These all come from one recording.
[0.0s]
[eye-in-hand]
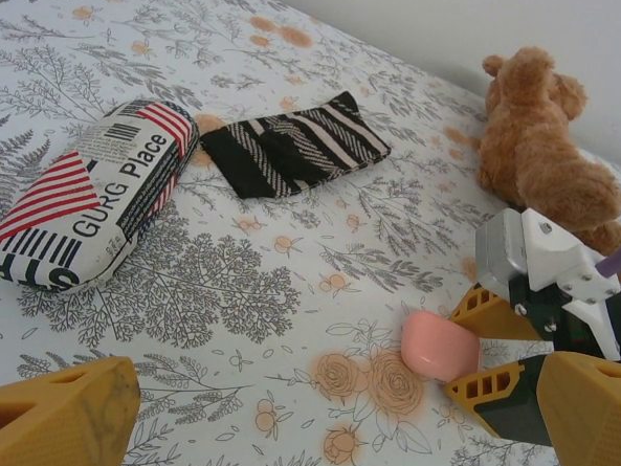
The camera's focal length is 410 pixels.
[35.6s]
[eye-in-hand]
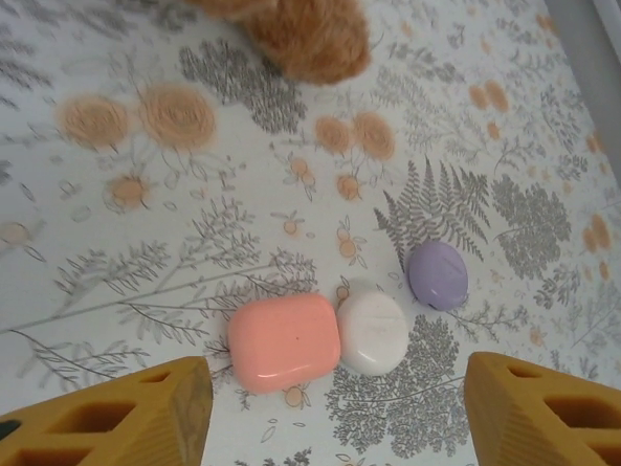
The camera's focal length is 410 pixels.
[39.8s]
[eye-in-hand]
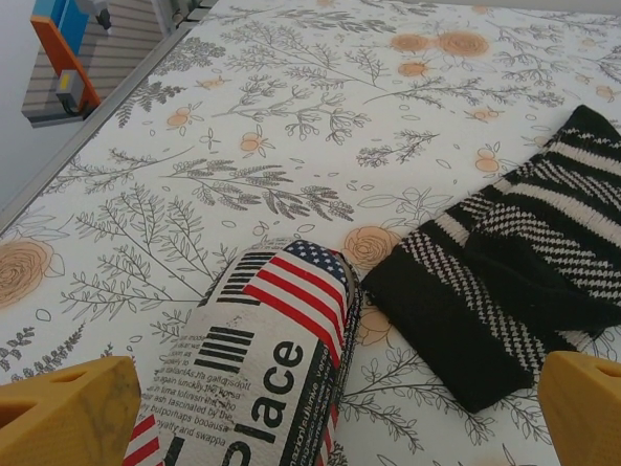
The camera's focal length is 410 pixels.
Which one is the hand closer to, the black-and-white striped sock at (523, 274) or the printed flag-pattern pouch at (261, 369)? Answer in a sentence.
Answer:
The printed flag-pattern pouch — that one's closer.
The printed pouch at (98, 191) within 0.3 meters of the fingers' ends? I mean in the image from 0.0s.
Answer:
yep
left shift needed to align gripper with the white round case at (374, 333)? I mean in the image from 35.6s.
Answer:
nope
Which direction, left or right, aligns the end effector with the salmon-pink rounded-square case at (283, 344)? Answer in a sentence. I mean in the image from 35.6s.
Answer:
It's left for the salmon-pink rounded-square case at (283, 344).
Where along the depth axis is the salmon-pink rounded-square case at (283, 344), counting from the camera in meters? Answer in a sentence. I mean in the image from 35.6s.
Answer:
The depth is 0.201 meters.
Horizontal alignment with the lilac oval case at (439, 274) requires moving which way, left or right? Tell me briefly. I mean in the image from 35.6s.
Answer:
Confirmed: right.
